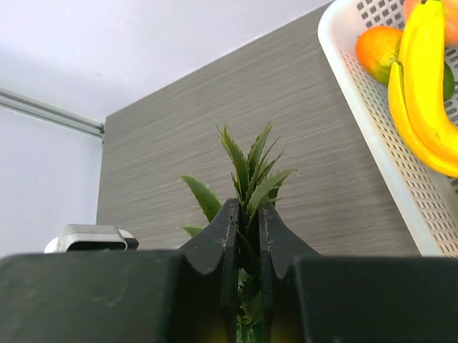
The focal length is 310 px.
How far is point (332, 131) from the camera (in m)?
0.43
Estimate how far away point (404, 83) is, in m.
0.29
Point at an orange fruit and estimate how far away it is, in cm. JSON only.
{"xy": [377, 46], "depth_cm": 34.3}
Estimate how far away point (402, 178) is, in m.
0.27
